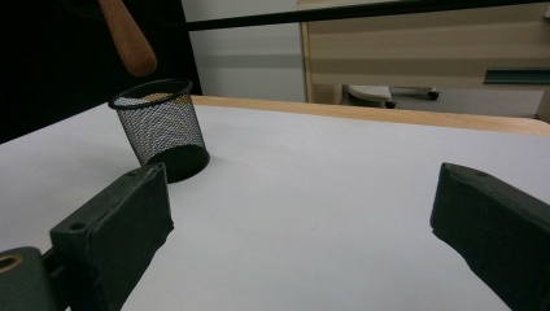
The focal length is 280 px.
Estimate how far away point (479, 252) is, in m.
0.077
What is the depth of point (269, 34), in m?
1.495
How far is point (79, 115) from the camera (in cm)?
59.8
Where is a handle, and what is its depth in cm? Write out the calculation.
Position in the image: (136, 53)
Endpoints: (114, 42), (139, 29)
Span in pixels = √((139 − 114)² + (42 − 29)²) = 28 px
Actual span ≈ 2.6 cm
Distance from the camera = focal length × actual span ÷ span in pixels = 280 × 2.6 ÷ 28 = 26.0 cm
